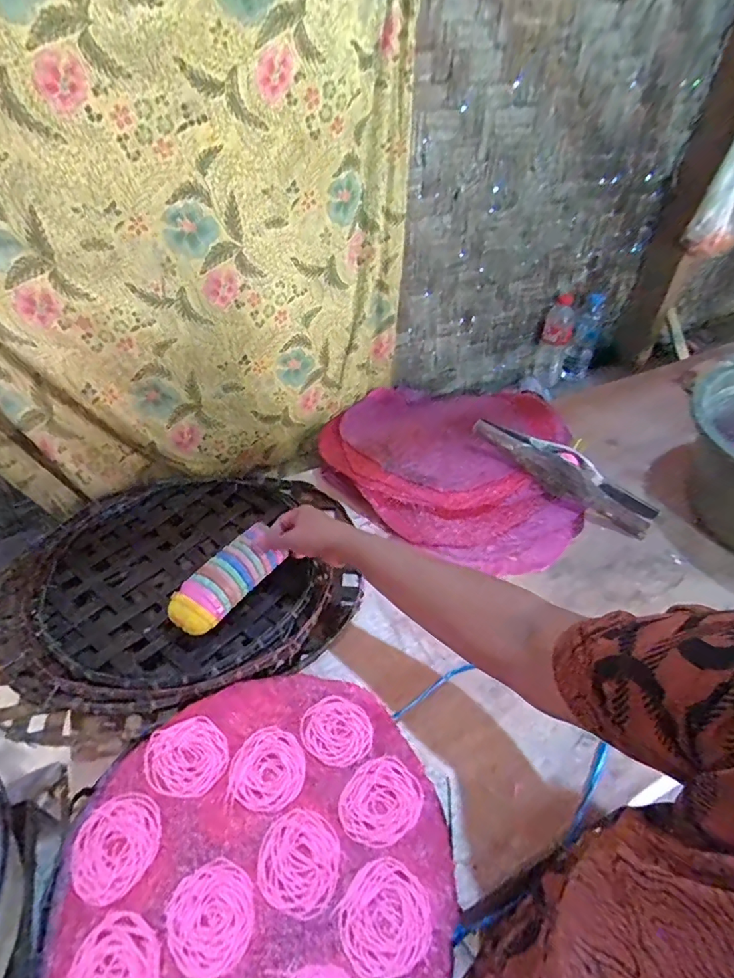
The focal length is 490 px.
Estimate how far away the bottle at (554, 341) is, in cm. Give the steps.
Endpoints: (568, 292), (544, 389)
True size ≈ 24.6 cm
Size in pixels = √((568 − 544)² + (389 − 292)²) = 100 px
Depth = focal length × true size / size in pixels = 490 × 24.6 / 100 = 120.5 cm
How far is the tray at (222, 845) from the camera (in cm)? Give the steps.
Endpoints: (60, 853), (454, 853)
True size ≈ 36.1 cm
Size in pixels = 454 − 60 = 394 px
Depth = focal length × true size / size in pixels = 490 × 36.1 / 394 = 44.9 cm
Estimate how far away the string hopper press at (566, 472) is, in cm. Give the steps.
Endpoints: (481, 419), (644, 537)
True size ≈ 33.7 cm
Size in pixels = √((644 − 481)² + (537 − 419)²) = 201 px
Depth = focal length × true size / size in pixels = 490 × 33.7 / 201 = 82.2 cm
